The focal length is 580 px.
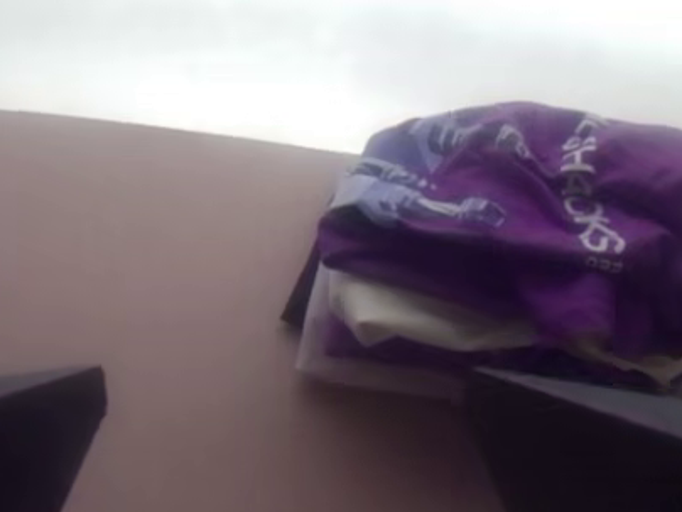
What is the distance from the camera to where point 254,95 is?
0.671 metres

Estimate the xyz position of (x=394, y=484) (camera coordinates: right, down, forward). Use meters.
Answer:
(0.040, 0.163, 0.392)

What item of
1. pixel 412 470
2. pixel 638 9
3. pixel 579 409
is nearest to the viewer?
pixel 579 409

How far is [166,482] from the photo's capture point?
0.378 meters

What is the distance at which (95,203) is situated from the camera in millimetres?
519

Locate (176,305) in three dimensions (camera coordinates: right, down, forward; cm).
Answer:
(-13.5, 4.1, 46.4)

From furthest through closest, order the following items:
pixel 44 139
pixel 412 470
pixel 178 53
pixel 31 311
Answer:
pixel 178 53 → pixel 44 139 → pixel 31 311 → pixel 412 470

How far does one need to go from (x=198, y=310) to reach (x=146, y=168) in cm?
17.5

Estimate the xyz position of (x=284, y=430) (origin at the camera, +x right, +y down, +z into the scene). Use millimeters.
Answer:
(-40, 127, 410)

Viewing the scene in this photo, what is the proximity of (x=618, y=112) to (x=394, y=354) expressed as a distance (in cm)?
43.1

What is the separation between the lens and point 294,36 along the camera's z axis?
59.9 cm

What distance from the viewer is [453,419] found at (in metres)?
0.423

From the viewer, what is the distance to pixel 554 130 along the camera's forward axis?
391mm

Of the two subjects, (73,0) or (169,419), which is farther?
(73,0)

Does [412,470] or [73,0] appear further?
[73,0]

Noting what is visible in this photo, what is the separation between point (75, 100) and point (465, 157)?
569mm

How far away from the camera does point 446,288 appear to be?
0.349 m

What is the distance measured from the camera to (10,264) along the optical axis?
46.9cm

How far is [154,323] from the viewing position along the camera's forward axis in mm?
452

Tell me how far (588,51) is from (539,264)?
0.351 metres

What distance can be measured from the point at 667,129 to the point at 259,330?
0.356 meters

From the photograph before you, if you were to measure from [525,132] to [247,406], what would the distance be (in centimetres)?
28.1

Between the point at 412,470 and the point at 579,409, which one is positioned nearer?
the point at 579,409
